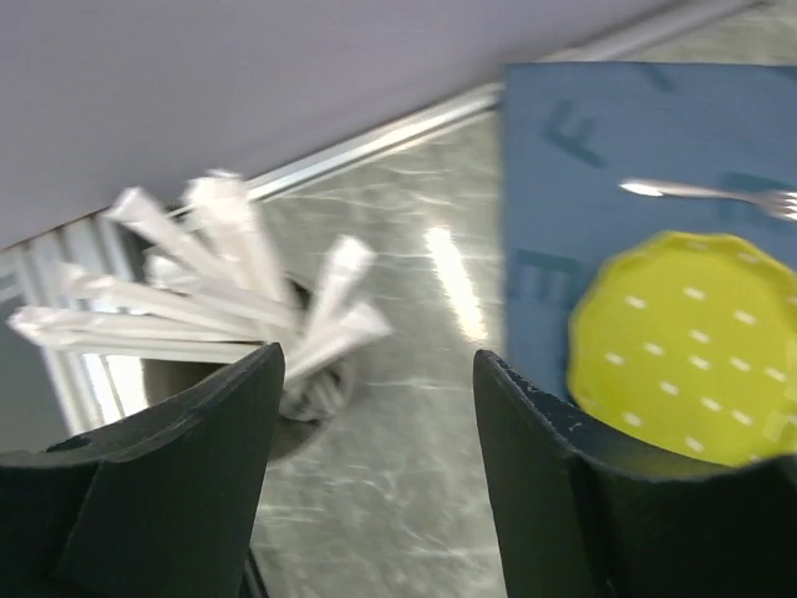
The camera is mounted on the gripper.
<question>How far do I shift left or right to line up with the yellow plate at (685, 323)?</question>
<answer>Right by 23.2cm.</answer>
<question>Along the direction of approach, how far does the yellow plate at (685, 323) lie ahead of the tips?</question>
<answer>15.2cm.</answer>
